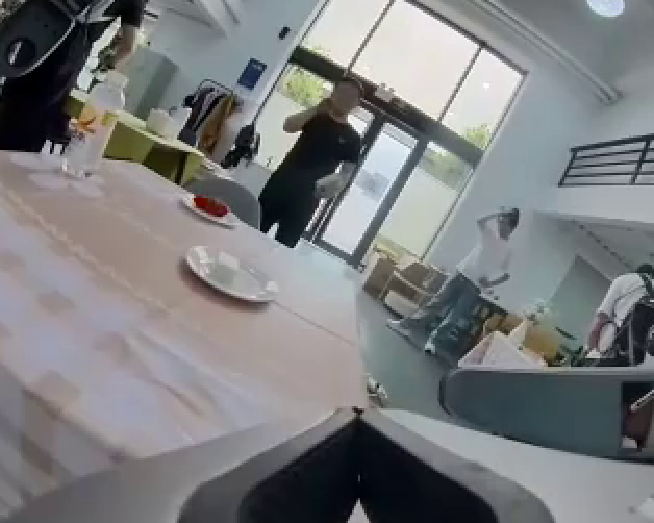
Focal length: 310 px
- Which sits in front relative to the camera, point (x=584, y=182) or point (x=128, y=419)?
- Point (x=128, y=419) is in front.
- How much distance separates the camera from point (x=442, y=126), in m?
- Roughly 4.29 m from the viewpoint.
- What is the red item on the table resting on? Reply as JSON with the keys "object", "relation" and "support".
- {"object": "red item", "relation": "on", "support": "white plate"}
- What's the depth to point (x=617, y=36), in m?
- The camera is 3.05 m from point (x=617, y=36).
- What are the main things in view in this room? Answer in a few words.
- Table, plates, bottle, people, chairs, clothes rack, glass doors, railing
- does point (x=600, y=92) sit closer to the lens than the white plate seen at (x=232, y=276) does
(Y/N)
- N
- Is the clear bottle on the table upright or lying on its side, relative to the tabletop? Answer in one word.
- Upright
